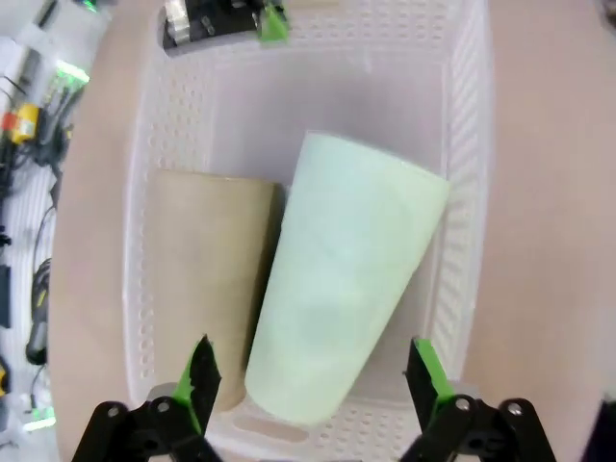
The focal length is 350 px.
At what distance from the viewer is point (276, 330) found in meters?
0.18

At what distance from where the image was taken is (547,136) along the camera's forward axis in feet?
0.70

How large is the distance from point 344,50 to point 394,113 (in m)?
0.07

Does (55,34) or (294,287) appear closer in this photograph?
(294,287)

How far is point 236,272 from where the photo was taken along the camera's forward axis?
19.1 centimetres

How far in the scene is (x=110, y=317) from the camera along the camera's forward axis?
31.7 centimetres

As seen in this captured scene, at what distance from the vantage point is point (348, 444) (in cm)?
24.7

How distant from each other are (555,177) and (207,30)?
24.9 centimetres

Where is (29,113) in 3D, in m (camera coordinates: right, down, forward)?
(-0.603, -0.283, 0.536)

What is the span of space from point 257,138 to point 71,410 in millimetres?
402

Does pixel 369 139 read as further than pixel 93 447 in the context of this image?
Yes

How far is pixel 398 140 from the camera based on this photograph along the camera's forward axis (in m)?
0.25

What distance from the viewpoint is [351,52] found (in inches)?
10.20

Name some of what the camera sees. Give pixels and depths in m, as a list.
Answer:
- tan cup (208, 280): 0.186 m

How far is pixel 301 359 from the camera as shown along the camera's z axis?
0.18 metres

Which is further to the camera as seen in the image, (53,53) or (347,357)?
(53,53)

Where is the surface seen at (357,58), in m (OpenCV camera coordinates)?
(0.039, -0.153, 0.258)

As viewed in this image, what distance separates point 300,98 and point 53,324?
0.39m
